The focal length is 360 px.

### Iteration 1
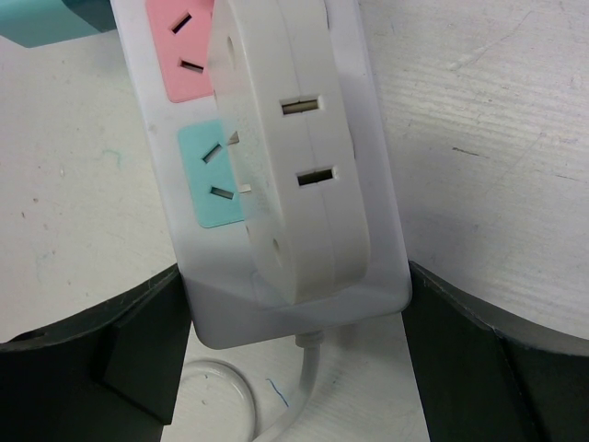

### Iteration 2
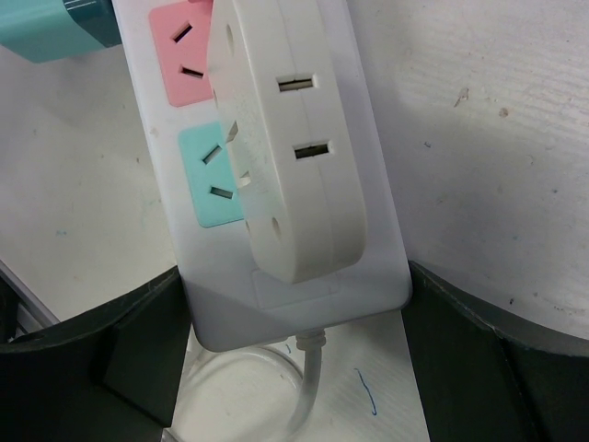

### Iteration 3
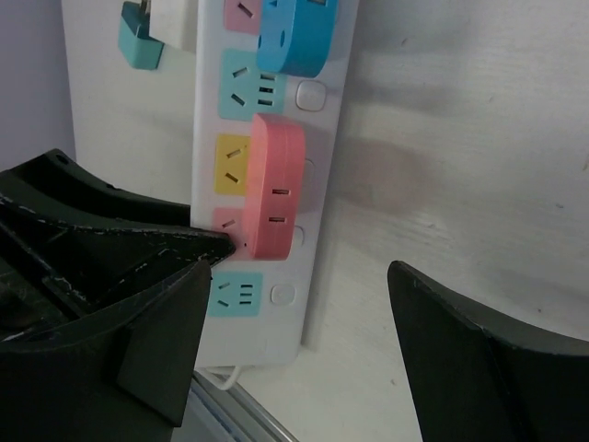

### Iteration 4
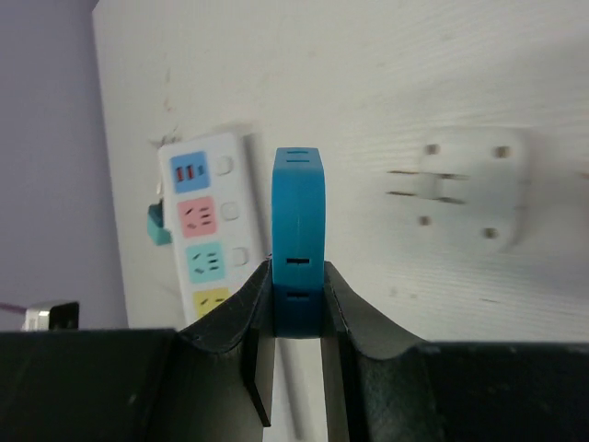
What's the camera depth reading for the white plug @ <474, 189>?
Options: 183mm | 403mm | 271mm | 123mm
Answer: 183mm
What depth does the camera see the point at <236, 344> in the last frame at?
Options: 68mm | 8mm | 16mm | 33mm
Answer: 68mm
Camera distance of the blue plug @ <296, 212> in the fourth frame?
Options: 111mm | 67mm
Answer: 111mm
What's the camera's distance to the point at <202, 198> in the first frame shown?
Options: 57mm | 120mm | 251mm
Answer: 120mm
